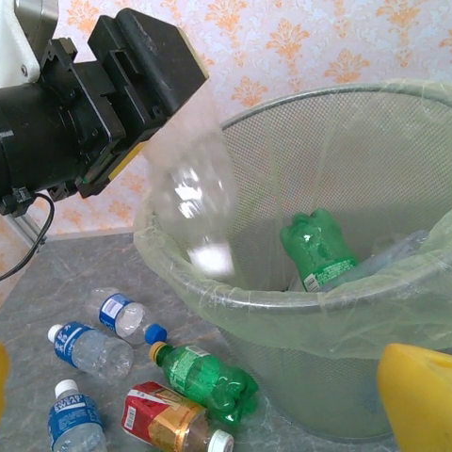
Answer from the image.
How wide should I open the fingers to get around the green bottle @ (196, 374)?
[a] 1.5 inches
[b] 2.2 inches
[b] 2.2 inches
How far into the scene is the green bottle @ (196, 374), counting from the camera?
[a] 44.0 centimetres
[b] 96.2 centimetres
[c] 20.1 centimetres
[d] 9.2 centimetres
[a] 44.0 centimetres
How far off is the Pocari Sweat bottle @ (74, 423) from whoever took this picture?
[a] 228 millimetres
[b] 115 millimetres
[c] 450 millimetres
[c] 450 millimetres
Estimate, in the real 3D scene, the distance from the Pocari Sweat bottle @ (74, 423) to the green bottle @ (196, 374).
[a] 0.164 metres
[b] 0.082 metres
[a] 0.164 metres
